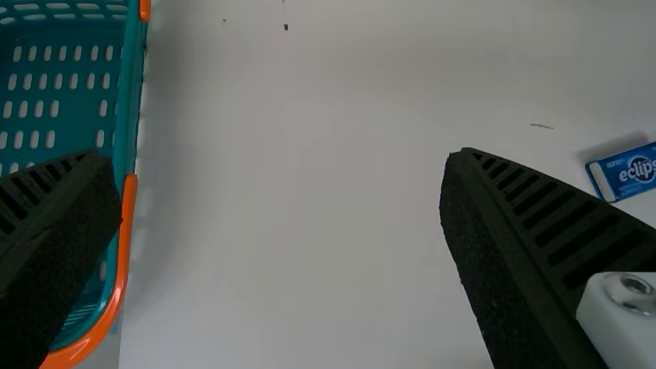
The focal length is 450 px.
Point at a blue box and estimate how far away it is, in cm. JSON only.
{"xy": [634, 171], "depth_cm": 38.0}
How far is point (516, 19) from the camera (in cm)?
44.5
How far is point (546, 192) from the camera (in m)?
0.091
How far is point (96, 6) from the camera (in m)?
0.500
